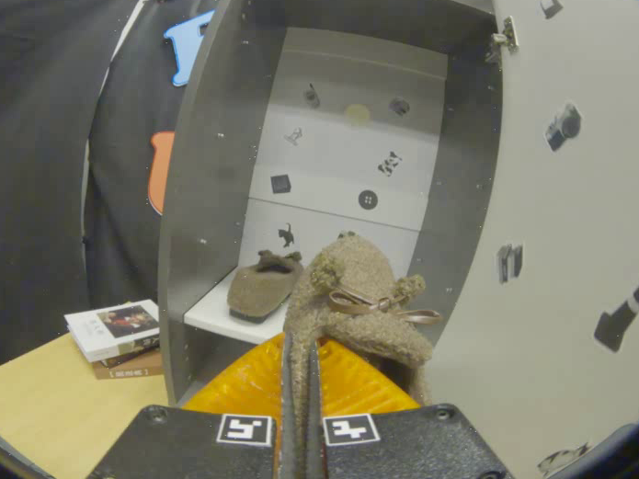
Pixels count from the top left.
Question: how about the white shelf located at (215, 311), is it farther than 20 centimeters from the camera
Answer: Yes.

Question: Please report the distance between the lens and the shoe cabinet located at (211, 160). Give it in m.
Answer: 0.351 meters.

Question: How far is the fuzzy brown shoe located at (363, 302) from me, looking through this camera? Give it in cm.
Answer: 16.5 centimeters.

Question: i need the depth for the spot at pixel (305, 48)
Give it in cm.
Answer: 49.8 centimeters.

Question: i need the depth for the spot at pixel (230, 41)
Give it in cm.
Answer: 28.4 centimeters.

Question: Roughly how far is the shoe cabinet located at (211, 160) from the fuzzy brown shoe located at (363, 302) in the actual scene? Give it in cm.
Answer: 29.4 centimeters.

